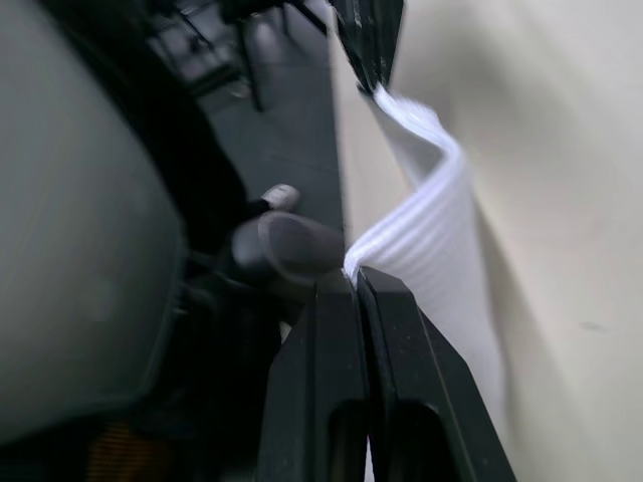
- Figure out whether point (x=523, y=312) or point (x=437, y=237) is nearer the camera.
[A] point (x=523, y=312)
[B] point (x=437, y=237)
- [B] point (x=437, y=237)
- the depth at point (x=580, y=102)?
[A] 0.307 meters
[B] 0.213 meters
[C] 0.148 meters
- [B] 0.213 meters
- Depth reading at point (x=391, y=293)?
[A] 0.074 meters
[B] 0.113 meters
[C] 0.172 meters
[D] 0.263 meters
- [A] 0.074 meters
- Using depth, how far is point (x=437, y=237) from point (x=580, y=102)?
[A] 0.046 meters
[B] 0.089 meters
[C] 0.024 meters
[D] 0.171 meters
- [D] 0.171 meters
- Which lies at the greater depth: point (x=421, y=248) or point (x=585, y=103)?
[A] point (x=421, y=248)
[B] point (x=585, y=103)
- [B] point (x=585, y=103)
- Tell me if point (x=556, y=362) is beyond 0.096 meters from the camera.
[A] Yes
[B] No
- [A] Yes
